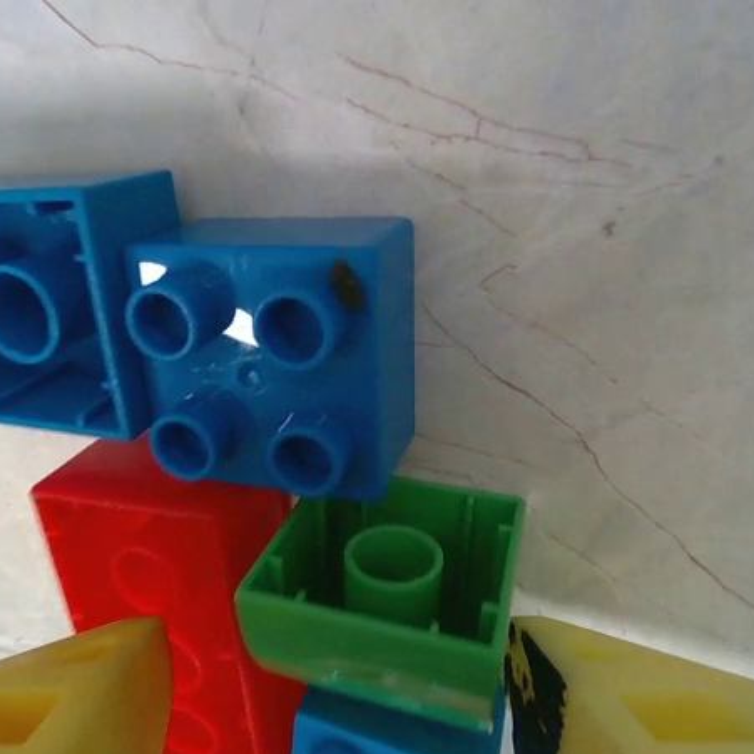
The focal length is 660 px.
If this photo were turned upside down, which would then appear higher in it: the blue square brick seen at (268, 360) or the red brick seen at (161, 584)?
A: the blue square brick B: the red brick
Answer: B
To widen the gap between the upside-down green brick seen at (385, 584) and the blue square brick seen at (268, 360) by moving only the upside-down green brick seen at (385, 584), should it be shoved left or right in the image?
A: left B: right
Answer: B
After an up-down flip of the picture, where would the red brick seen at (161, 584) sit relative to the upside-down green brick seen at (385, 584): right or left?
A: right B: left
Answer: B
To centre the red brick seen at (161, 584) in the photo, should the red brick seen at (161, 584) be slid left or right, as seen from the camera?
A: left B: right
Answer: B
